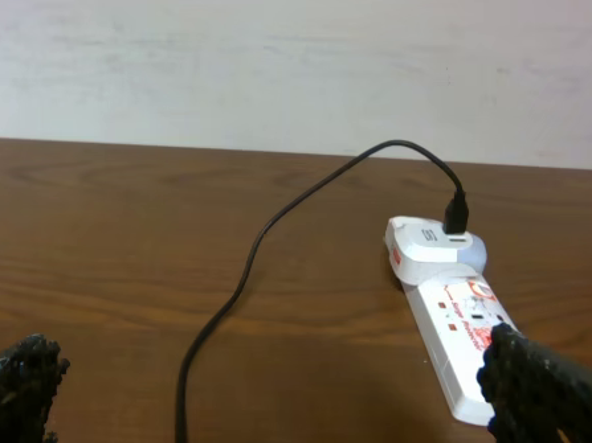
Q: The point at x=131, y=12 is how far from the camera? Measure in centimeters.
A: 51.6 cm
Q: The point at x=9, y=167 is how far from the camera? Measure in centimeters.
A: 51.5 cm
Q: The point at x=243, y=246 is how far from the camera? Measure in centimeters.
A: 41.6 cm
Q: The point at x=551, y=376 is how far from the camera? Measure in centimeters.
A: 8.0 cm
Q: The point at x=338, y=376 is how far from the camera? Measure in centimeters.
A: 29.6 cm
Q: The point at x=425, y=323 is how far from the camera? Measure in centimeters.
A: 33.0 cm
